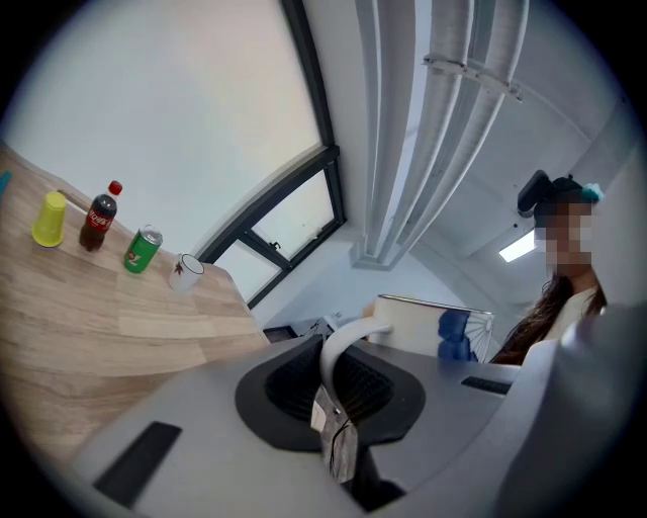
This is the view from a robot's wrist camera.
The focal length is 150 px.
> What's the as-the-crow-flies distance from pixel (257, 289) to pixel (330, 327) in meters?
1.04 meters
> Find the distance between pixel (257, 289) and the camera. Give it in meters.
1.57 meters
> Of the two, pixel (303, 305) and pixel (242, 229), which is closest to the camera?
pixel (242, 229)
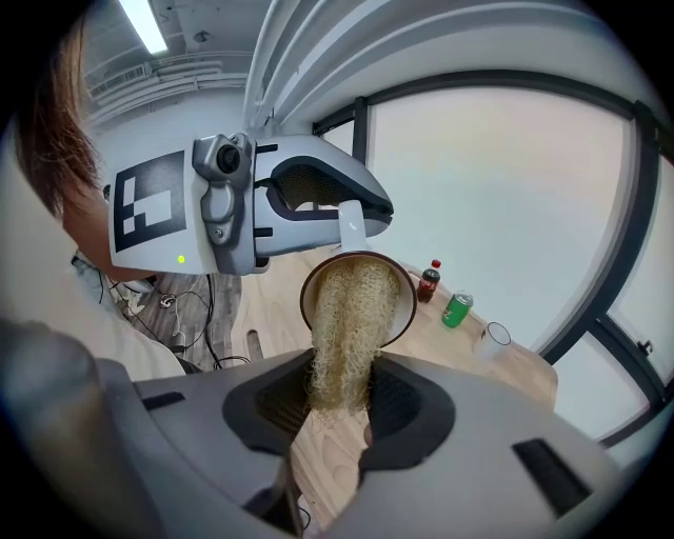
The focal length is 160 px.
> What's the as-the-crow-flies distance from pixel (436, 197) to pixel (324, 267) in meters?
0.98 meters
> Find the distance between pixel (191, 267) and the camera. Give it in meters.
0.07 meters
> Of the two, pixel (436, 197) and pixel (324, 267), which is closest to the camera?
pixel (324, 267)
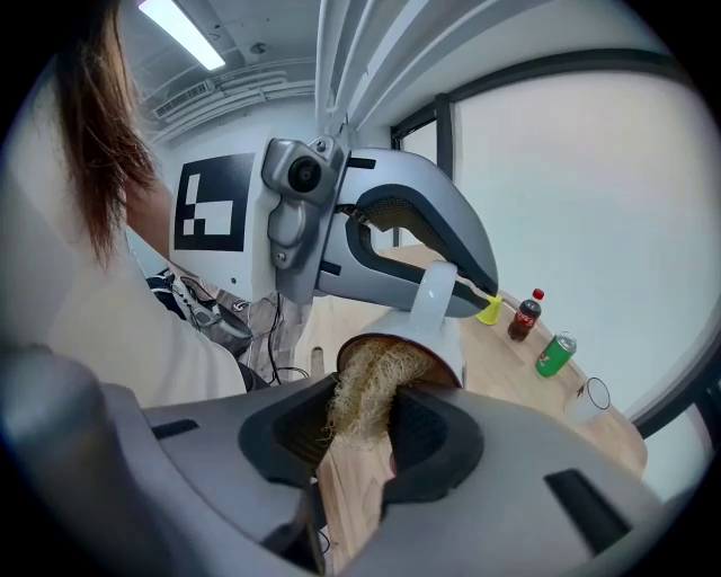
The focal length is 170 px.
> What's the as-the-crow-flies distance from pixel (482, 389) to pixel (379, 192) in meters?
0.43 meters
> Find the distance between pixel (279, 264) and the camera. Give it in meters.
0.11 meters
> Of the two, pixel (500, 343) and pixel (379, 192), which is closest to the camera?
pixel (379, 192)
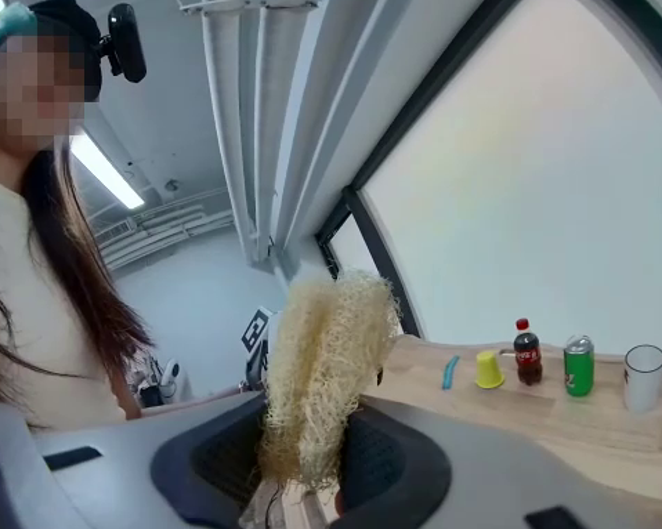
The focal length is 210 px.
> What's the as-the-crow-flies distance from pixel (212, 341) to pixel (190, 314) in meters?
0.51 meters
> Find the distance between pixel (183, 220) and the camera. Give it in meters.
2.55 meters
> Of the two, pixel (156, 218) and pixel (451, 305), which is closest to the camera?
pixel (451, 305)
